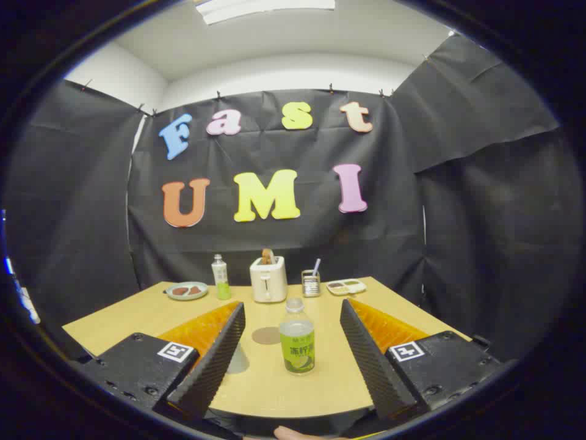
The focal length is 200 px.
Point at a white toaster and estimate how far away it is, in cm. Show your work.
Location: (269, 275)
Edges: (251, 282), (285, 277)
Apparent size = sqrt((285 - 251)^2 + (282 - 277)^2) = 34 px
Physical size ≈ 12.0 cm
Distance = focal length * physical size / apparent size = 200 * 12.0 / 34 = 70.6 cm
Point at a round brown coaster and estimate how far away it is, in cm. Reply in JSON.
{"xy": [264, 335], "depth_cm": 41.9}
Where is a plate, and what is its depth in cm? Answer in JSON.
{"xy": [177, 292], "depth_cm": 64.8}
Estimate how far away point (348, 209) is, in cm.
95.2
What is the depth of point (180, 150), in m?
0.945
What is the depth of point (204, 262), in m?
0.906
